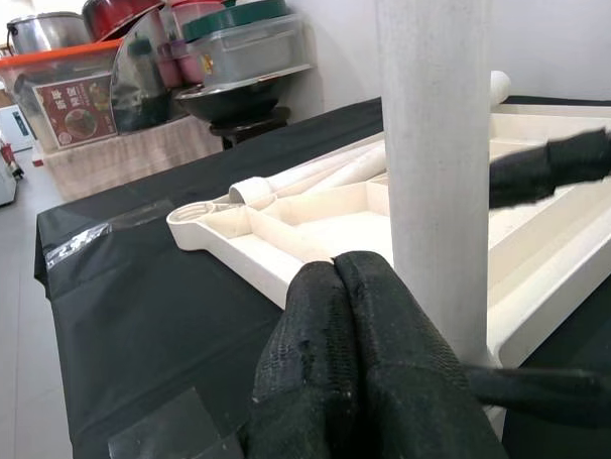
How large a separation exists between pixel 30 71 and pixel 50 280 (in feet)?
2.75

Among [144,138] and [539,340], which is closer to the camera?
[539,340]

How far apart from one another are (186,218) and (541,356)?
339 mm

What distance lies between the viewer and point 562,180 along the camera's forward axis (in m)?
0.15

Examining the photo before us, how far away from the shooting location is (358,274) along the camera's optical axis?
81 millimetres

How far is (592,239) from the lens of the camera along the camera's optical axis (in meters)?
0.30

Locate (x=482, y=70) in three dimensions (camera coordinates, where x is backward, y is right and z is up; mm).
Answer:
(-120, 53, 48)

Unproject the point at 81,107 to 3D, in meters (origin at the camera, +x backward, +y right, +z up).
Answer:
(-1.078, -0.593, 0.323)

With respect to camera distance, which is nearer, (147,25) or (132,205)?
(132,205)

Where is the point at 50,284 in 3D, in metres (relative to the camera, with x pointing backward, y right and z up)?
(-0.429, -0.268, -0.058)

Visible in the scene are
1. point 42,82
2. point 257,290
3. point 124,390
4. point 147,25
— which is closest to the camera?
point 124,390

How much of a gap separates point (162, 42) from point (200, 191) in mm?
866

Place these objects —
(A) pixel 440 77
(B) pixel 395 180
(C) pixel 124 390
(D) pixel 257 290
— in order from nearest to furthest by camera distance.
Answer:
(A) pixel 440 77, (B) pixel 395 180, (C) pixel 124 390, (D) pixel 257 290

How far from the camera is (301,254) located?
361mm

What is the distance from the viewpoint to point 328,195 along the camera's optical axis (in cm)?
42.6

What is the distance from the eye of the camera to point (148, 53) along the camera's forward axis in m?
1.21

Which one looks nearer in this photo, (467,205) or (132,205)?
(467,205)

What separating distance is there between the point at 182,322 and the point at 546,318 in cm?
25.6

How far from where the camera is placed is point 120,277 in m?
0.41

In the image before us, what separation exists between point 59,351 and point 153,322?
77 millimetres

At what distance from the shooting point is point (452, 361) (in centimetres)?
6.3

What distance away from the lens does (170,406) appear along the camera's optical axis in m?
0.25

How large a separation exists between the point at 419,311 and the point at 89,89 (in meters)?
1.23
